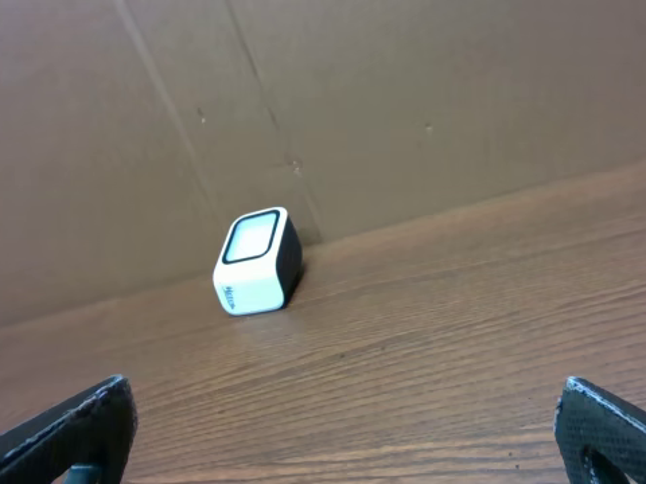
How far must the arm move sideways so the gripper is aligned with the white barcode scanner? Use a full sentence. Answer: In the left-right direction, the white barcode scanner is displaced from the claw by 10.2 cm left.
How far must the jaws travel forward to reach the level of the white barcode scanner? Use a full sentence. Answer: Moving straight along its axis, the tool tip reaches the level of the white barcode scanner after 38.2 cm.
